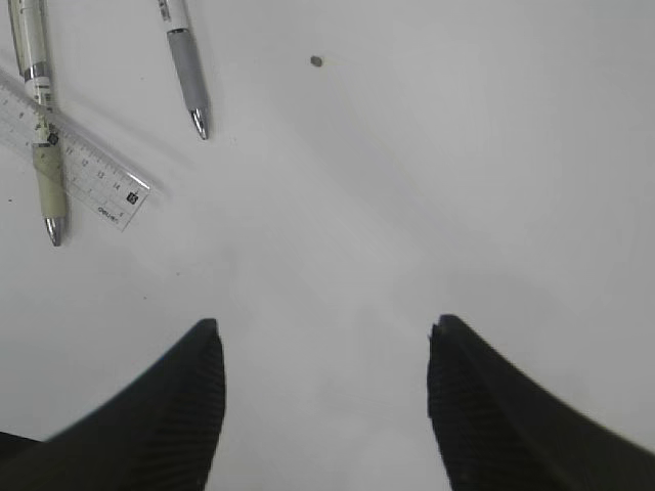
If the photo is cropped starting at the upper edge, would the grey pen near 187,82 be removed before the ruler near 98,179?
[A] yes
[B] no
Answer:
A
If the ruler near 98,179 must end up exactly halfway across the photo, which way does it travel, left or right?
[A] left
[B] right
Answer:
B
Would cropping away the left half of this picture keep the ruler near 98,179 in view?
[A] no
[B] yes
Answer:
A
